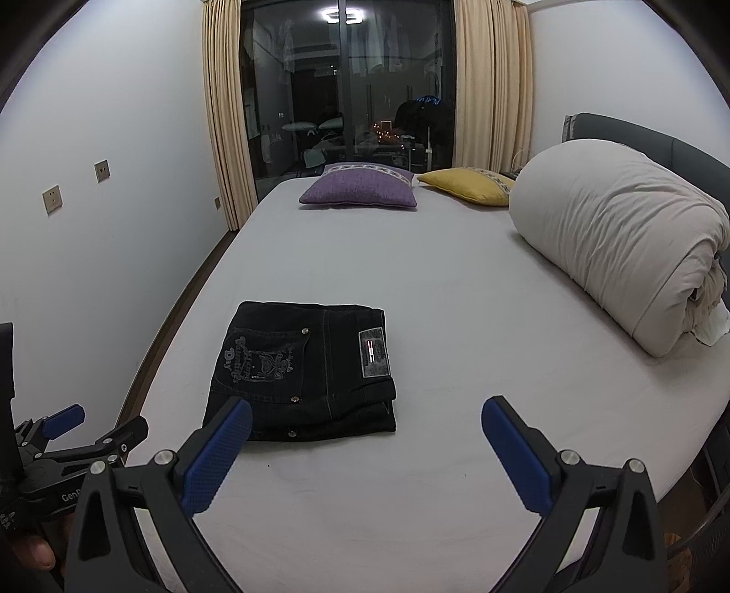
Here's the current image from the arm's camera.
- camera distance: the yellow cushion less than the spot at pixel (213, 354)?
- no
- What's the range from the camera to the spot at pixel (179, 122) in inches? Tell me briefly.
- Roughly 50.7 in from the viewpoint.
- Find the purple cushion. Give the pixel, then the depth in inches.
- (361, 188), 37.4 in
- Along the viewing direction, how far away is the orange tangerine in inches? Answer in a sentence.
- I can't find the orange tangerine in this picture.
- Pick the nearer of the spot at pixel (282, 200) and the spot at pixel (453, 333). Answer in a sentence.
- The closer one is the spot at pixel (453, 333).
